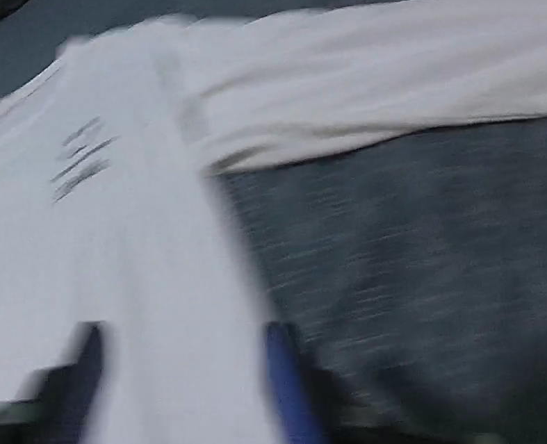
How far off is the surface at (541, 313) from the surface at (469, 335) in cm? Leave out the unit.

3.7

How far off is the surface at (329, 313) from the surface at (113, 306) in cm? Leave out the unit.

13.2

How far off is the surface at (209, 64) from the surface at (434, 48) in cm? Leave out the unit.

17.8

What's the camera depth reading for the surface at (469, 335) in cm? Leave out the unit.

17.6

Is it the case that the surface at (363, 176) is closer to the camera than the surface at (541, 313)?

No.

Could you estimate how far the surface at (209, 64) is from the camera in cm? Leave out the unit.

33.1

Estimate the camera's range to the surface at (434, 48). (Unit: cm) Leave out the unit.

25.8

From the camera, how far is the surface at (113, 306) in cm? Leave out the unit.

24.7

